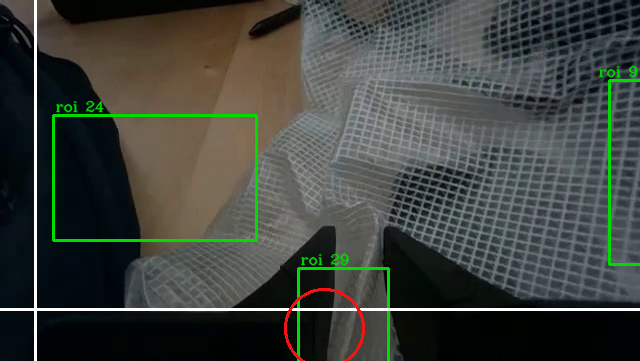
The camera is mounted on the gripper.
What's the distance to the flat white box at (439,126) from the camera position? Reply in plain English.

The photo places the flat white box at (439,126) at a depth of 0.159 metres.

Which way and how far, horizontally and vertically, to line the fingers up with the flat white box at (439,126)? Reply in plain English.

For the TCP to aim directly at the flat white box at (439,126), the required in-plane correction is 0.047 metres right and 0.027 metres up.

